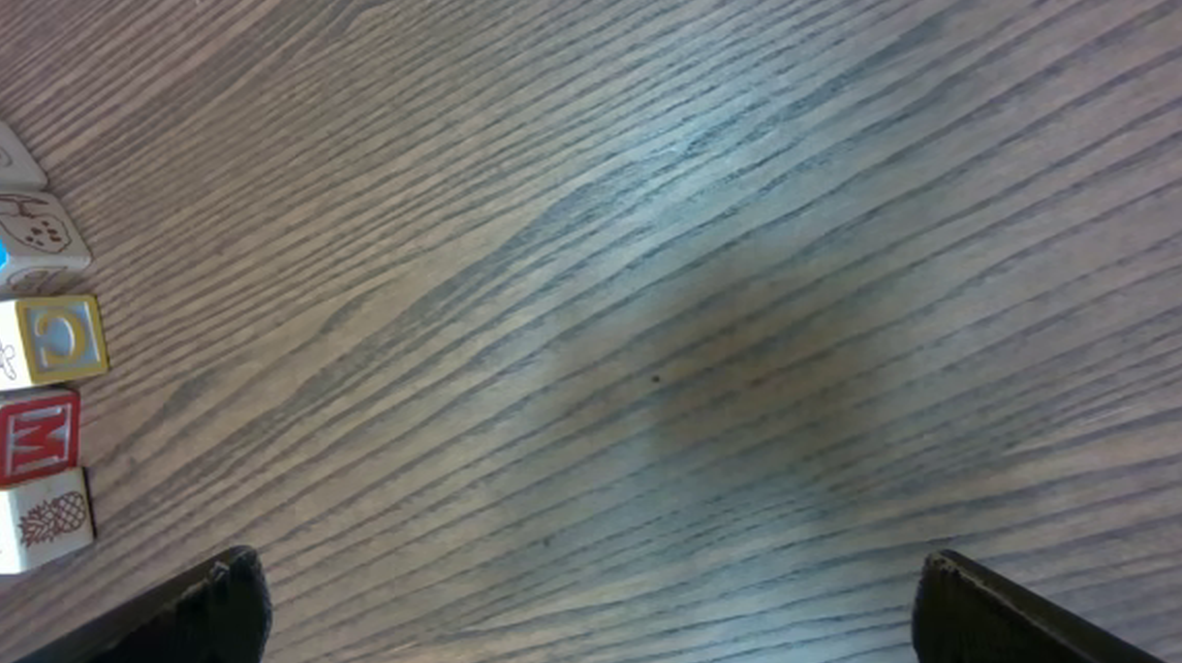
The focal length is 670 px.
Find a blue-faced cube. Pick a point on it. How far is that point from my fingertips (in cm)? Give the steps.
Where the fingertips would meet: pixel (585, 586), depth ≈ 9.5 cm
Blue-faced cube: pixel (7, 242), depth ≈ 22.0 cm
Ahead = object depth - fingertip depth = 22.0 - 9.5 = 12.5 cm
Right of the fingertips ≈ -19.2 cm
Down from the fingertips ≈ -6.7 cm
Total distance = √(ahead² + right² + down²) = √(12.5² + (-19.2)² + (-6.7)²) = 23.9 cm
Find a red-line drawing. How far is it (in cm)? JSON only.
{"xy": [58, 517], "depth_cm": 24.7}
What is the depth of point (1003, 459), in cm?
18.8
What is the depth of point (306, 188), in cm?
22.6
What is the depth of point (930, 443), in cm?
19.2
